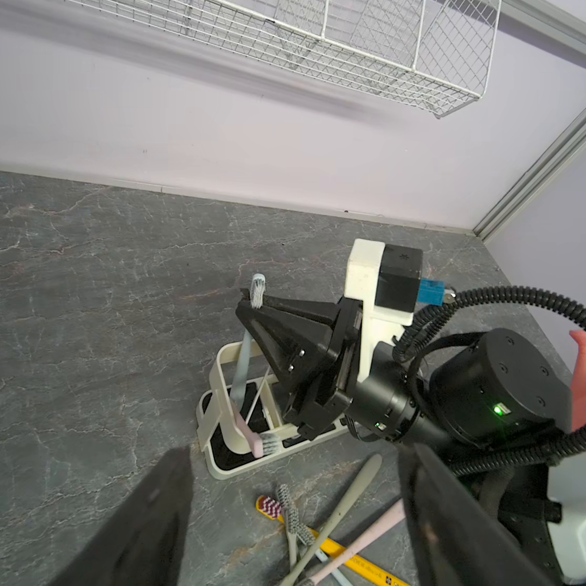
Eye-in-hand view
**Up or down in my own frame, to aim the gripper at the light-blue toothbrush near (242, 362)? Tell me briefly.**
Move down.

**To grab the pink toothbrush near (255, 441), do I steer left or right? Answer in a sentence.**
Horizontally, the pink toothbrush near (255, 441) is offset from the gripper to the left.

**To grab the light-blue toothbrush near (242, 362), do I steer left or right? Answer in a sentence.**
Horizontally, the light-blue toothbrush near (242, 362) is offset from the gripper to the left.

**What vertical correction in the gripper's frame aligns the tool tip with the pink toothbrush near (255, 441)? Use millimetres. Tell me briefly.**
Move 151 mm down.

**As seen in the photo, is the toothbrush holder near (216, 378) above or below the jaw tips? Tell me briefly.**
In the photo, the toothbrush holder near (216, 378) is above the jaw tips.

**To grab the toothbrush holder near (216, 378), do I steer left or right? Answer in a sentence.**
Horizontally, the toothbrush holder near (216, 378) is offset from the gripper to the left.

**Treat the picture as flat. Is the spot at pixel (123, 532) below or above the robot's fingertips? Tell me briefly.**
In the picture, the spot at pixel (123, 532) is below the robot's fingertips.

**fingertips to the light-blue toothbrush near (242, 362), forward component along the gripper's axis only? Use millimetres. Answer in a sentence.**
For the fingertips to be even with the light-blue toothbrush near (242, 362), the arm must advance 175 mm.

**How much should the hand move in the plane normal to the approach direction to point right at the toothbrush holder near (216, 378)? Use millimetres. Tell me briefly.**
You'd move 65 mm to the left and 133 mm down.

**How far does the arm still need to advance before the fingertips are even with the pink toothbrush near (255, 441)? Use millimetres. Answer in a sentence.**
The approach depth from the fingertips to the pink toothbrush near (255, 441) is about 128 mm.

